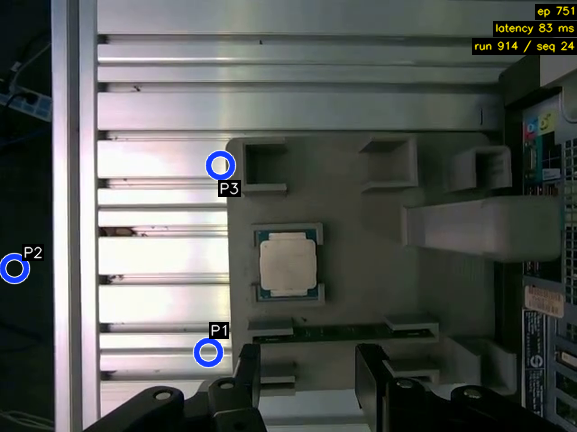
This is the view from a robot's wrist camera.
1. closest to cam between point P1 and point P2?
Point P1.
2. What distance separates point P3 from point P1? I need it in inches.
~6.1 inches.
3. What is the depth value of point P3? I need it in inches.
~11.5 inches.
